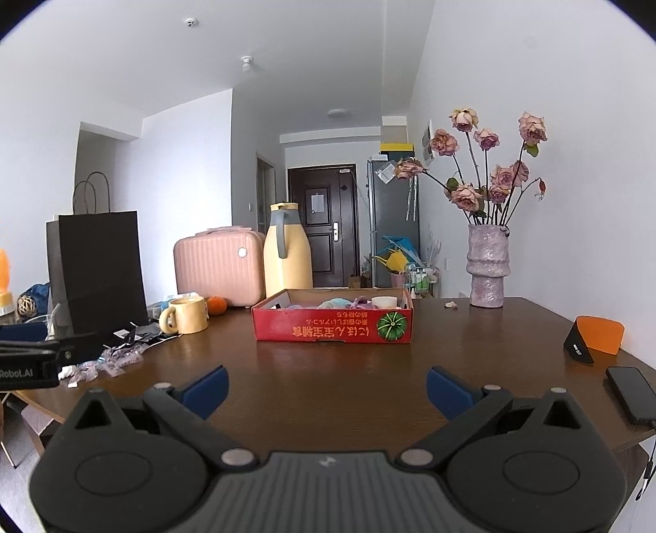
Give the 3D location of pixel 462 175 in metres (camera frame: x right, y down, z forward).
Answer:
(0.781, -0.697, 1.567)

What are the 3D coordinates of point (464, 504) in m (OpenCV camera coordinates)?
(0.026, 0.040, 0.043)

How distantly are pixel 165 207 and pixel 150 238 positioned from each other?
43.5cm

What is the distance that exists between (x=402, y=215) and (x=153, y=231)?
2.93 meters

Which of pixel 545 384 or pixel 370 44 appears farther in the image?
pixel 370 44

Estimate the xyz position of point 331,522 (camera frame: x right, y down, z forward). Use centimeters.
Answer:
(0.0, 3.9, 4.2)

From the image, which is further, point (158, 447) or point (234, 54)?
point (234, 54)

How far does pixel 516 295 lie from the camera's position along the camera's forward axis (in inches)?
38.61

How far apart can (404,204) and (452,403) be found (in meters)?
3.42

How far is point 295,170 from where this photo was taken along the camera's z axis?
500.1cm

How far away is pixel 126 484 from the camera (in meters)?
0.04

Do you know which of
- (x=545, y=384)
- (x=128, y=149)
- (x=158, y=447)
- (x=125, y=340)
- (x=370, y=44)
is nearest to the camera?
(x=158, y=447)

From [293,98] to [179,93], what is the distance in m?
1.41

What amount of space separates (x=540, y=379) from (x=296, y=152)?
532.2cm

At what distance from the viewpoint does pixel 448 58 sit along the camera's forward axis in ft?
4.44

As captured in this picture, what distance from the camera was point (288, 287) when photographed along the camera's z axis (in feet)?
2.78

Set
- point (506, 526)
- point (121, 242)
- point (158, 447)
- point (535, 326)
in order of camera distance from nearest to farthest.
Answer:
point (506, 526) < point (158, 447) < point (535, 326) < point (121, 242)

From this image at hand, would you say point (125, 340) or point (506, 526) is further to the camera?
point (125, 340)

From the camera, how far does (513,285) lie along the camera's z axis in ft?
3.32

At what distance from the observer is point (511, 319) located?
2.245ft

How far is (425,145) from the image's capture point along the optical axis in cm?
244.4

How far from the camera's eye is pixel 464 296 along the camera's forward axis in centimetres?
172.0

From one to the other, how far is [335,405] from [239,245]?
643 millimetres
